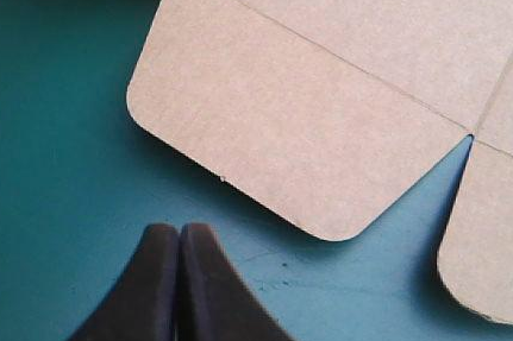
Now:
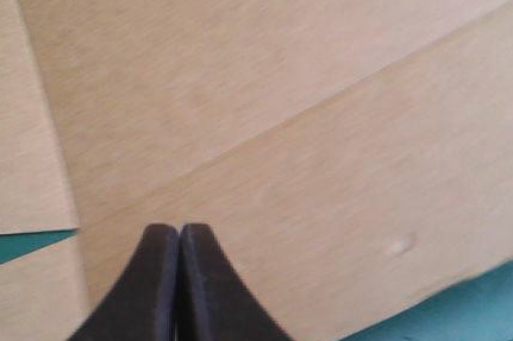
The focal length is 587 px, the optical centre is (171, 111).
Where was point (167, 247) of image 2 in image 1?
on the gripper
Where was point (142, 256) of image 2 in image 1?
on the gripper
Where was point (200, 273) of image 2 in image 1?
on the gripper
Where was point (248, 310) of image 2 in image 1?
on the gripper
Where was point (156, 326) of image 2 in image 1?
on the gripper
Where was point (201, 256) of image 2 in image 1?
on the gripper
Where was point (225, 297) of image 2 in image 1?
on the gripper
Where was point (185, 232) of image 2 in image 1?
on the gripper
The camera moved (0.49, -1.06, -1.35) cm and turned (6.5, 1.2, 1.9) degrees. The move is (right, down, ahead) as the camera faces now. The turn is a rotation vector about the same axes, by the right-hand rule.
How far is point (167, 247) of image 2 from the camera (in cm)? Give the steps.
Same point in image 1: it moves with the camera, so can't triangulate
Depth ≈ 10.5 cm
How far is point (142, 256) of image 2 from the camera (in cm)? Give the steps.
Same point in image 1: it moves with the camera, so can't triangulate
Depth ≈ 10.2 cm
